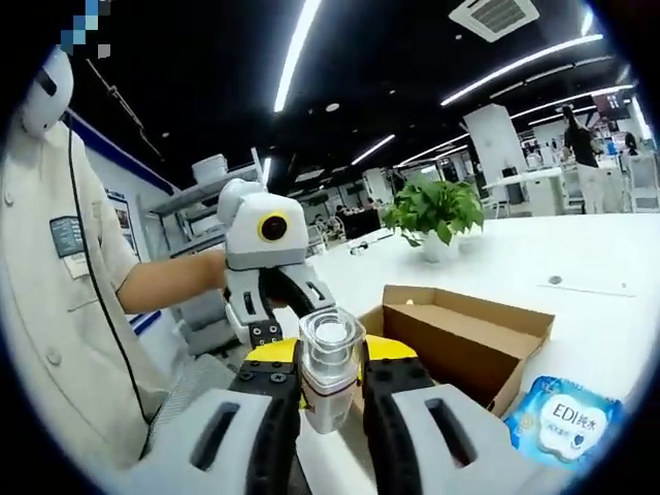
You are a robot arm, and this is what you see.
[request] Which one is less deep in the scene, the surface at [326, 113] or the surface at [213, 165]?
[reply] The surface at [213, 165].
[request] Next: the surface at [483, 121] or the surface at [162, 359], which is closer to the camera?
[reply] The surface at [162, 359].
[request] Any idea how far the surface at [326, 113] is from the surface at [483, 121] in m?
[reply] 4.11 m.
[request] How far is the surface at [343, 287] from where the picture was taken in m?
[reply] 0.83 m.
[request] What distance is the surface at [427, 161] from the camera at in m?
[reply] 5.22 m.
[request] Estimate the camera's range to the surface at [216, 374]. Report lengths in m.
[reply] 0.26 m.
